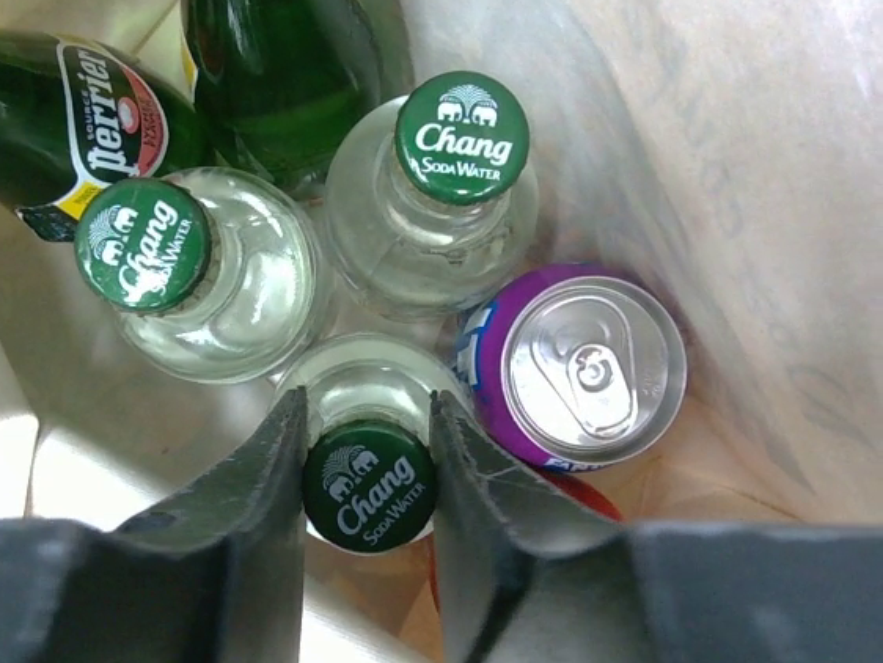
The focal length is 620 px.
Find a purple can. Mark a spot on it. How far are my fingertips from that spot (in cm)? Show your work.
Where the fingertips would meet: pixel (372, 410), depth ~ 14.9 cm
Purple can: pixel (571, 362), depth ~ 17.3 cm
Forward = object depth - fingertip depth = 17.3 - 14.9 = 2.4 cm
Right of the fingertips ~ 5.6 cm
Down from the fingertips ~ -1.1 cm
Distance = sqrt(forward**2 + right**2 + down**2) = sqrt(2.4**2 + 5.6**2 + (-1.1)**2) = 6.2 cm
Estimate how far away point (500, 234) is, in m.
0.165
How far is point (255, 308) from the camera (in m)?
0.167
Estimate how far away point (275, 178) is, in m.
0.221
